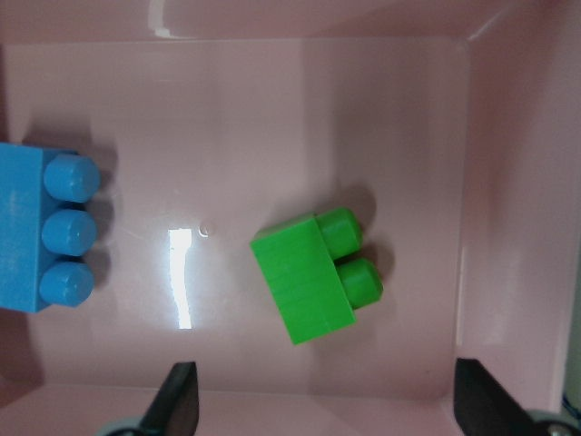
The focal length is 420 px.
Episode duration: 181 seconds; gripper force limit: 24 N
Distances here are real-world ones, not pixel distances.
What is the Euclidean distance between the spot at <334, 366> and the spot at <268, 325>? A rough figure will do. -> 2 inches.
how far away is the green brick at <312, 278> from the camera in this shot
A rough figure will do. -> 9 inches.
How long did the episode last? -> The episode lasted 181 seconds.
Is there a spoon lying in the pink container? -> No, there isn't.
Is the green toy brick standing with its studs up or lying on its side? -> It is lying on its side.
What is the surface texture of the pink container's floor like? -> It is smooth and shiny, with a bright reflection on it.
